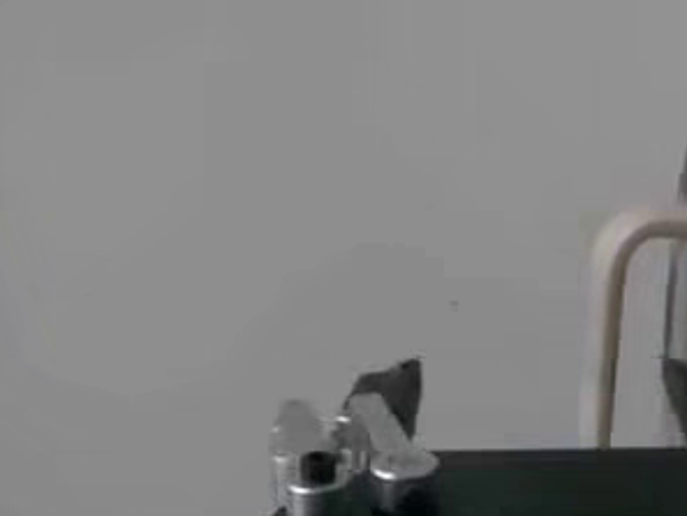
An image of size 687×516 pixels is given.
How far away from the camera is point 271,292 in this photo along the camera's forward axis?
0.54 metres

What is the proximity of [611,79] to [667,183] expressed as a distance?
79mm

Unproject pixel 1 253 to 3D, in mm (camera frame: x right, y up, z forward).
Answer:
(-224, 5, 569)

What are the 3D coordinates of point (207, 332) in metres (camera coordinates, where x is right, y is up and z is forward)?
(-0.088, -0.049, 0.549)

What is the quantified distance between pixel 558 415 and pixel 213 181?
281 mm

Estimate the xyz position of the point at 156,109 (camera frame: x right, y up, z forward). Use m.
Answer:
(-0.120, 0.099, 0.532)

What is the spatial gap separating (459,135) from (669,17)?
0.523 feet

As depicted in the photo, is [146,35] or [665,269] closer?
[665,269]

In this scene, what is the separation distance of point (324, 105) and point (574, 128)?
0.17 meters

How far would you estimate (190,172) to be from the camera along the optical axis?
53.3cm

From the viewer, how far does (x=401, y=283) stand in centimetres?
51.8

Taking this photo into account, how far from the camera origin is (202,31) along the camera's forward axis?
51.6 centimetres

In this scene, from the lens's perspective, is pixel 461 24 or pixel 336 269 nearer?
pixel 461 24

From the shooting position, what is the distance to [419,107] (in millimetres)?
496

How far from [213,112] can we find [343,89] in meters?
0.09

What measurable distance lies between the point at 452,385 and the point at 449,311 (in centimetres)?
5.2

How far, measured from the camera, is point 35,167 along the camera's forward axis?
555 millimetres

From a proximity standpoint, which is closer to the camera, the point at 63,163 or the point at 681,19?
the point at 681,19

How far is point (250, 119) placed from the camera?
1.703 ft

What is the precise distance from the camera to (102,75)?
536 mm

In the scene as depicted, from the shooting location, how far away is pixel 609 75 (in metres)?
0.47
